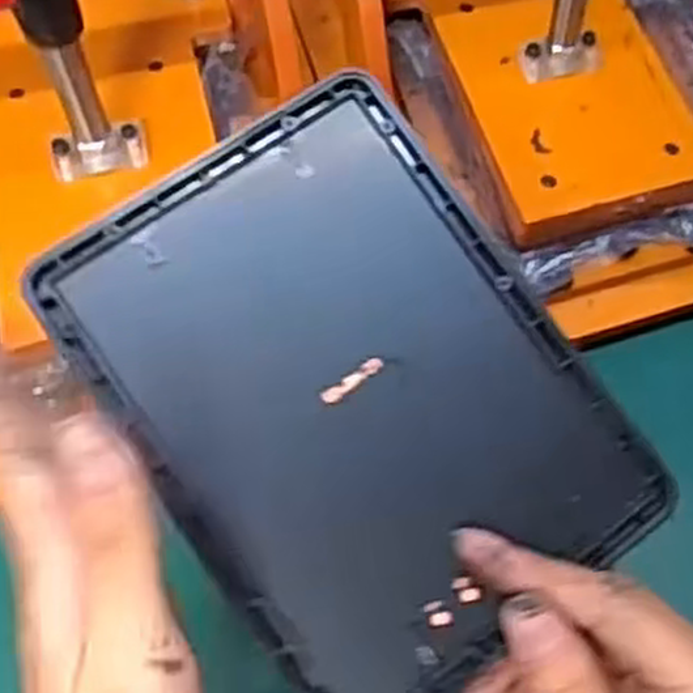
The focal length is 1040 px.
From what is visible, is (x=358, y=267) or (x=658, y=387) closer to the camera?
(x=358, y=267)

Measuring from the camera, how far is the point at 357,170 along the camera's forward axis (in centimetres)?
31.4

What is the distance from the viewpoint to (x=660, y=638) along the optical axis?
0.911 feet

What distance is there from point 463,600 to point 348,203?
0.12 m

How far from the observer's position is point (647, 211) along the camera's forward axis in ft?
1.56

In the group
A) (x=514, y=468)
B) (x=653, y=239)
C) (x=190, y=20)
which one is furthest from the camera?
(x=190, y=20)

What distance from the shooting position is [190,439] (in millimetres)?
302

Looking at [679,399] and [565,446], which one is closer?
[565,446]

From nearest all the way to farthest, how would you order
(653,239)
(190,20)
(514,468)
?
(514,468)
(653,239)
(190,20)

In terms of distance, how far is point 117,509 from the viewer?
246 mm

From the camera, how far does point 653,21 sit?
1.740 feet

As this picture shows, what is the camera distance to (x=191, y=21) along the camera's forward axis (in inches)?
20.69

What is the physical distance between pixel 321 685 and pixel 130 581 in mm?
72

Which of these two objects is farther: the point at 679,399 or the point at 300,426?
the point at 679,399

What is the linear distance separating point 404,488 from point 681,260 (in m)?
0.25

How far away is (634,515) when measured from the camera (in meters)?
0.30

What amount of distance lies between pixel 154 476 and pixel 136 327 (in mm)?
42

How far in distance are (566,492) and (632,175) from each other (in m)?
0.22

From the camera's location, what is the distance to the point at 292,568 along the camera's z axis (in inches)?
11.75

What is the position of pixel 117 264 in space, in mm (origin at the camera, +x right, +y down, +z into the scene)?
(-65, -24, 307)

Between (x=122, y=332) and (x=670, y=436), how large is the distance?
0.29m

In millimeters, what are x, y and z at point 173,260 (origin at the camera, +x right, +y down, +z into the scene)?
(-49, -25, 309)

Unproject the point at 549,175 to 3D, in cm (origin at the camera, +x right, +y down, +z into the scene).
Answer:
(9.4, -7.9, 47.3)
